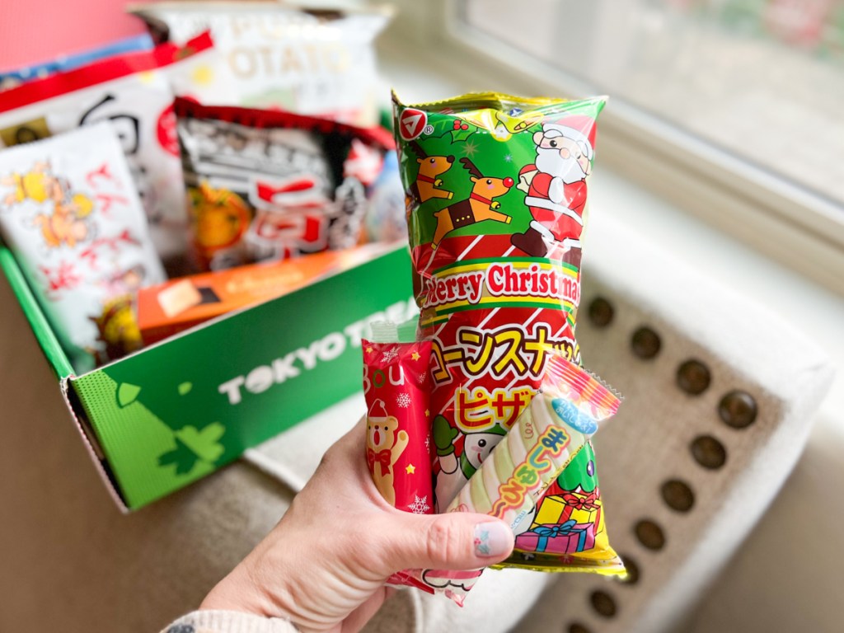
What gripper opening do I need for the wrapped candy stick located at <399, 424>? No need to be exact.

3 centimeters.

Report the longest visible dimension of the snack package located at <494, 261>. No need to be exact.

20 centimeters.

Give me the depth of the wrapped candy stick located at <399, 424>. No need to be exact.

41 centimeters.

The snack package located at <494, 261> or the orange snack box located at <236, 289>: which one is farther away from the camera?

The orange snack box.

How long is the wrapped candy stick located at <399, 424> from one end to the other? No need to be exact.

11 centimeters.

